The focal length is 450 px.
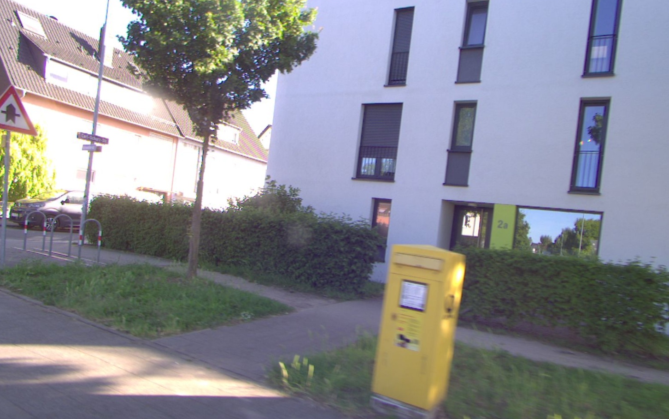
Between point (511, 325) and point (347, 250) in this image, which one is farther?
point (347, 250)

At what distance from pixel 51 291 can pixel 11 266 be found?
314cm

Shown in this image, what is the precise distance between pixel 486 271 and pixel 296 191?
21.1ft

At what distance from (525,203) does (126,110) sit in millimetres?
28576

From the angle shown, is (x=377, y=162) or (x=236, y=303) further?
(x=377, y=162)

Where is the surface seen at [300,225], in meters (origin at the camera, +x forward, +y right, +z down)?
(10.17, -0.76, 0.35)

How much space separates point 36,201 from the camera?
64.4 feet

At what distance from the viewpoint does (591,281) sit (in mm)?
6946

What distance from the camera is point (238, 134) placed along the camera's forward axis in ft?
135

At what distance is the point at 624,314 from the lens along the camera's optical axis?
6645mm

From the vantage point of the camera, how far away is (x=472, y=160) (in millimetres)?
12626

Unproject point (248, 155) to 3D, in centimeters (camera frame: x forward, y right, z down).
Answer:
(4134, -768, -461)

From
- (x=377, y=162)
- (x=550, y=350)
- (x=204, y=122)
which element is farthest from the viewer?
(x=377, y=162)

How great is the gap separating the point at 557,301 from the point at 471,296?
1388mm

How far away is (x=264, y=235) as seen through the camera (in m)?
10.8

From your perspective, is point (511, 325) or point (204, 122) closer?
point (511, 325)

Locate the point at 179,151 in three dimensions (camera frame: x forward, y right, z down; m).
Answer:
(35.39, -11.74, -4.18)

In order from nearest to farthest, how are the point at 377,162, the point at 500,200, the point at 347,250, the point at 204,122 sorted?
the point at 204,122 < the point at 347,250 < the point at 500,200 < the point at 377,162

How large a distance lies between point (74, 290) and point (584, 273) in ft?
25.7

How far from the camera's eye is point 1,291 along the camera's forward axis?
260 inches

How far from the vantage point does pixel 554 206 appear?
11426mm

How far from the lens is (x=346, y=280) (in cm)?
941

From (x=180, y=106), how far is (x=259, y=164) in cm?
3493
